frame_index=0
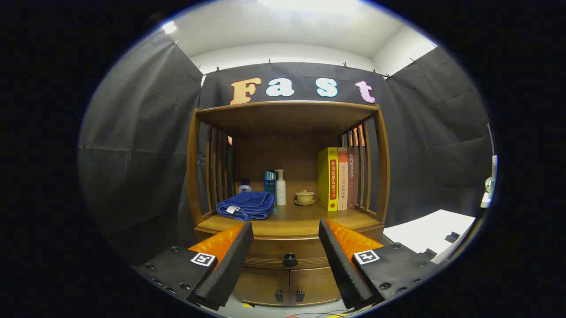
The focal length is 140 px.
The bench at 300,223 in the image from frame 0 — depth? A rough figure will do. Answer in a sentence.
Its depth is about 42cm.

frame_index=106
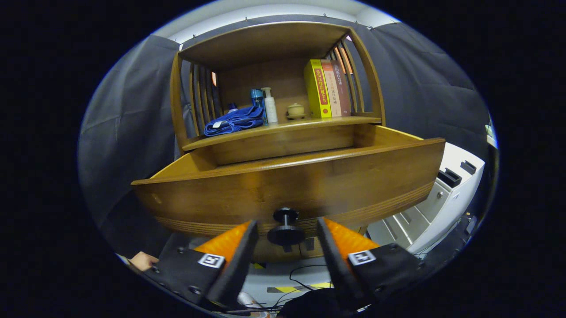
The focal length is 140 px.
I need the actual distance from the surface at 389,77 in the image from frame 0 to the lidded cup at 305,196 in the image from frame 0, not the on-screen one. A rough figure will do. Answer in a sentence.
The distance is about 137cm.

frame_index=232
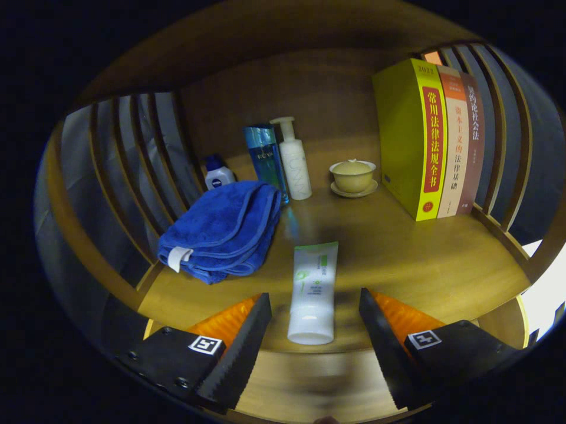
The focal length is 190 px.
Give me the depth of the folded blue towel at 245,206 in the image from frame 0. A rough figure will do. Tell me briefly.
About 46cm from the camera.

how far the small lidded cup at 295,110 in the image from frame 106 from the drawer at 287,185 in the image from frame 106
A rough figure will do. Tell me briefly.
Just about 51cm.

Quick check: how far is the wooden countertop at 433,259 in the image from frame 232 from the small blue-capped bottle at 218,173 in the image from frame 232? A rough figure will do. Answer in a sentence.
It's about 40cm.

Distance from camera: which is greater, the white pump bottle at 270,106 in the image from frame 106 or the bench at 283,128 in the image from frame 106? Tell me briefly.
The white pump bottle.

